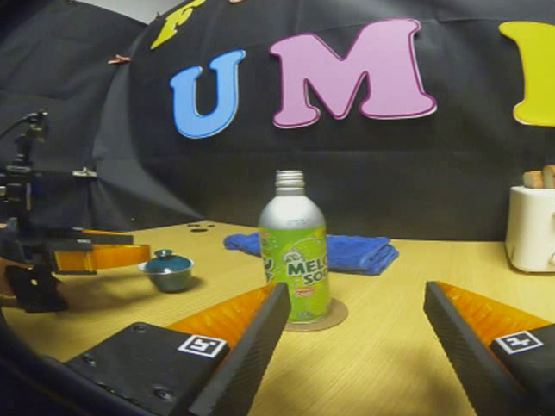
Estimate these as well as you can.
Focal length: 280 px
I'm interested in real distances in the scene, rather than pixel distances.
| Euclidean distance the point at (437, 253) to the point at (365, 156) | 279 millimeters. |
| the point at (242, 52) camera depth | 678 millimeters. |
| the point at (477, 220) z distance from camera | 456 millimeters. |
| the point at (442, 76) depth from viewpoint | 416 millimeters. |
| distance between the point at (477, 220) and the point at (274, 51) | 688 millimeters. |
